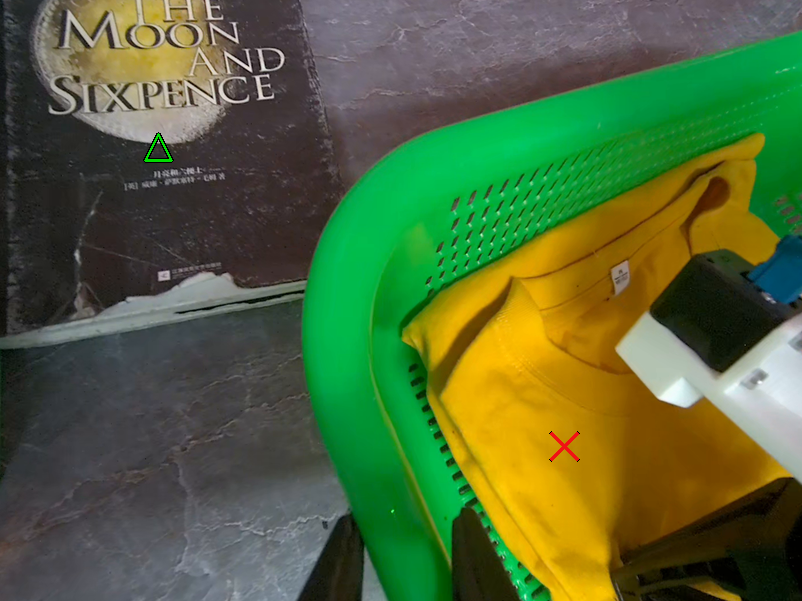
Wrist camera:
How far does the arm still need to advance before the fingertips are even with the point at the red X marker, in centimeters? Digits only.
7.5
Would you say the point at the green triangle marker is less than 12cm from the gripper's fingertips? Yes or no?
no
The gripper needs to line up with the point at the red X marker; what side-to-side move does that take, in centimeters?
7.5 right
